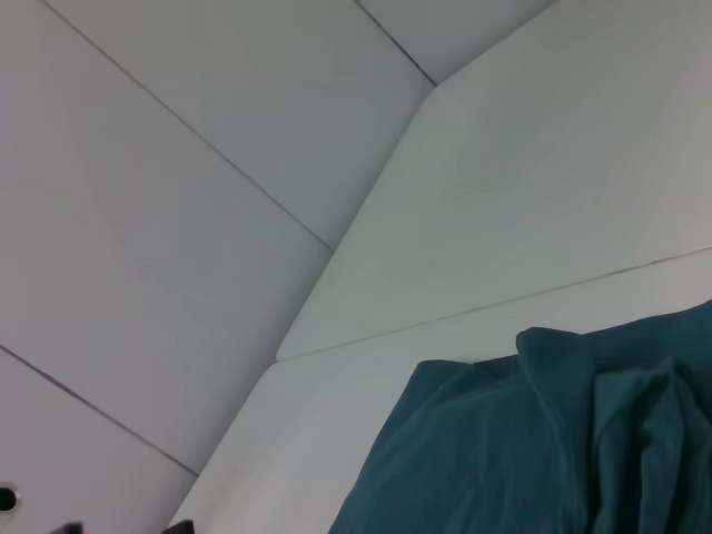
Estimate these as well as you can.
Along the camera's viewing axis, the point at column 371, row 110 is 1155 mm out.
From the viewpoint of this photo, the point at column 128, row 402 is 912 mm away.
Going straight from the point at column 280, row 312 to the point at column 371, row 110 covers 384 mm.
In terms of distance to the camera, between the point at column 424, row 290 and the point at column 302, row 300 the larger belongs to the point at column 302, row 300.
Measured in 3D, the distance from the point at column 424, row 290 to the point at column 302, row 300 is 392 mm.
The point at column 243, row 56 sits 1035 mm from the camera.
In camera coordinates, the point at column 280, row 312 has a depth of 1042 mm.
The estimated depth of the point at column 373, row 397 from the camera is 638 mm.
